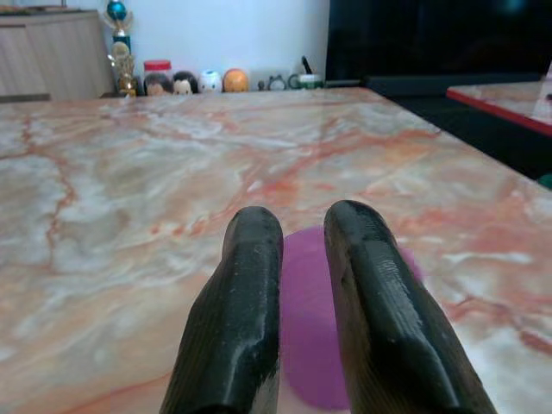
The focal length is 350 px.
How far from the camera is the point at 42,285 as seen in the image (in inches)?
10.87

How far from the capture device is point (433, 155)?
50.0cm

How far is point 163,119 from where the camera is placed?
653 mm

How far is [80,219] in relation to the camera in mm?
358

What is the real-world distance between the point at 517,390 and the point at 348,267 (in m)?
0.199

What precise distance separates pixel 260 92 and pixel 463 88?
0.516m

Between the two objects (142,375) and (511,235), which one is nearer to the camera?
(142,375)

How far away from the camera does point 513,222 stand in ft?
1.143

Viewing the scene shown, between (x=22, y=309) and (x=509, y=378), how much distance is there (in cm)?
32.8

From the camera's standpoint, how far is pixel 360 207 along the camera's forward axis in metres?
0.098

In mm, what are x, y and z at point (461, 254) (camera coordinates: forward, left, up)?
(305, -160, -41)

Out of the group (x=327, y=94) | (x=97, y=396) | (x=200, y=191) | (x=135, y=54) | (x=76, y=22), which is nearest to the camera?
(x=97, y=396)

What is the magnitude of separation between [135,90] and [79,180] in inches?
39.71

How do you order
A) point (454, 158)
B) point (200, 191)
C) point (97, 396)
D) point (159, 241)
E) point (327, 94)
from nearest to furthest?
1. point (97, 396)
2. point (159, 241)
3. point (200, 191)
4. point (454, 158)
5. point (327, 94)

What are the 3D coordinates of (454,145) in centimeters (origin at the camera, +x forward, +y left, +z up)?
(53.8, -27.1, 9.7)

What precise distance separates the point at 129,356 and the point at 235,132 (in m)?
0.428

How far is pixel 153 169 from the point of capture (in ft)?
1.514

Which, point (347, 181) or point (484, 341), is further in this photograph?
point (347, 181)

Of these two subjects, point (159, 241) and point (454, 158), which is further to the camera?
point (454, 158)

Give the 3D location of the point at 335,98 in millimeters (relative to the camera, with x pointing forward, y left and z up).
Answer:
(800, -129, 249)

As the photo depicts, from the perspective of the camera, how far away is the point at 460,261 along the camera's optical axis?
0.297 meters

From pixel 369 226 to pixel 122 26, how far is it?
4.789 ft

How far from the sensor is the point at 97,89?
113.5cm
